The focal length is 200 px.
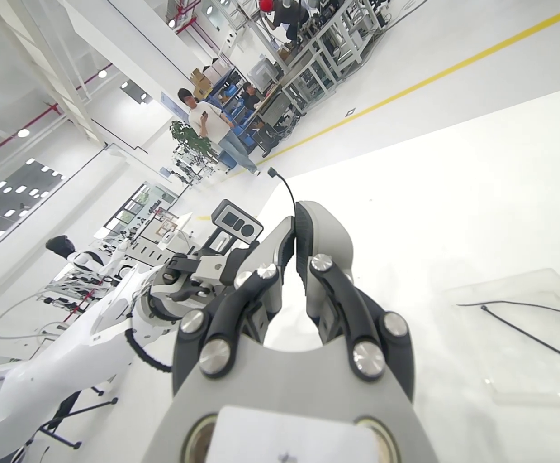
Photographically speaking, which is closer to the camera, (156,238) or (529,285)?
(529,285)

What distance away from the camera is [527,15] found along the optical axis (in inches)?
46.35

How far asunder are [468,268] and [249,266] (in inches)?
11.91

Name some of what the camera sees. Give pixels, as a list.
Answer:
- black zip tie (291,191)

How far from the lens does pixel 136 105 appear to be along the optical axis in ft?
17.84

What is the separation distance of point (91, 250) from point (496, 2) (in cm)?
472.9

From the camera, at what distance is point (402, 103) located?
5.592 feet

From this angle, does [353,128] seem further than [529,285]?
Yes

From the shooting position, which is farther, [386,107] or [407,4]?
[407,4]

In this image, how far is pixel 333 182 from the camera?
0.59 meters

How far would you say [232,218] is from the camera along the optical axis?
273mm

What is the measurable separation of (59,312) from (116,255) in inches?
111.24

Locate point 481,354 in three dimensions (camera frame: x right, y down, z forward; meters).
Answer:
(0.211, 0.127, 0.209)

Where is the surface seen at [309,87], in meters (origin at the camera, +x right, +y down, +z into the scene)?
(0.597, -2.920, 3.776)

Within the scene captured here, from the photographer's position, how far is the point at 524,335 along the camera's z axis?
0.19 m

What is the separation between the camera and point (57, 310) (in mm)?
4065

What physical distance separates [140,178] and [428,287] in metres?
7.00

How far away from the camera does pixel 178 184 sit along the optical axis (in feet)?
19.83
